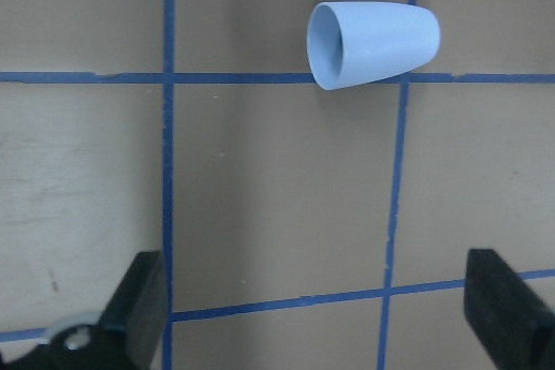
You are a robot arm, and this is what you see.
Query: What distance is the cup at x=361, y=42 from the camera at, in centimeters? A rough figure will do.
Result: 42 cm
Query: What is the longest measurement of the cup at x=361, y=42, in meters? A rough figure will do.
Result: 0.12 m
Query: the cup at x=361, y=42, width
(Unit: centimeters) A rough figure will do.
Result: 7 cm
